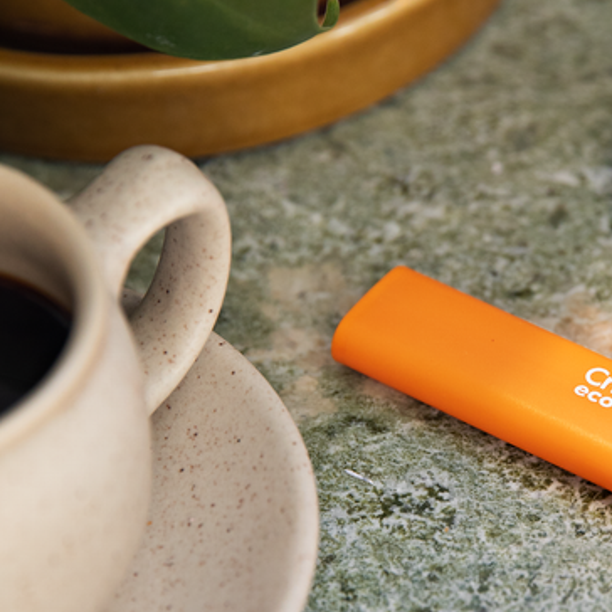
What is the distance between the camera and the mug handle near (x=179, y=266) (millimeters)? about 348 millimeters
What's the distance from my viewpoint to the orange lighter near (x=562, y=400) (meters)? about 0.37 meters
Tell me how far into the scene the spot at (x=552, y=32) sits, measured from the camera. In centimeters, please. about 47 centimeters
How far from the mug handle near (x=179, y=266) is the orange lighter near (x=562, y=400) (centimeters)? about 7 centimeters
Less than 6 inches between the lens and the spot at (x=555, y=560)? no
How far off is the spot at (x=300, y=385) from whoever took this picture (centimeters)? about 39 centimeters
